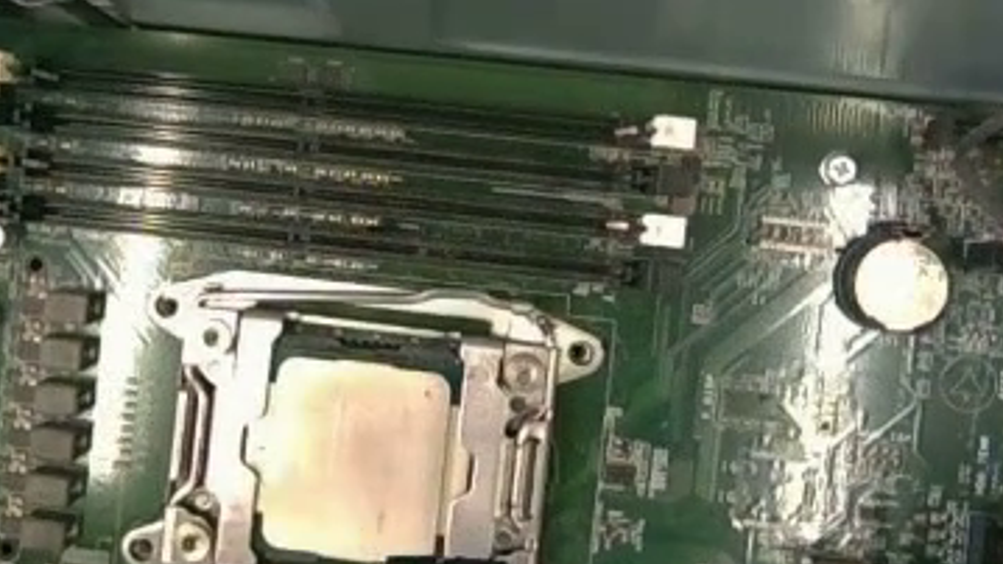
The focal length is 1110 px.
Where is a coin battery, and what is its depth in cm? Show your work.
Position in the image: (887, 280)
Edges: (833, 284), (951, 284)
Size in the image = 951 − 833 = 118 px
True size ≈ 2.4 cm
Depth = focal length × true size ÷ size in the image = 1110 × 2.4 ÷ 118 = 22.6 cm
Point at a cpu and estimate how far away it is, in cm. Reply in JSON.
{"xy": [345, 453], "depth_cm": 24.6}
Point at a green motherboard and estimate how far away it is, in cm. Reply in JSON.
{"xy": [769, 425], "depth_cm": 24.8}
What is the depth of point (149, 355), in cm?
25.7
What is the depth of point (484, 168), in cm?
25.1
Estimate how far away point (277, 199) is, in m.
0.254
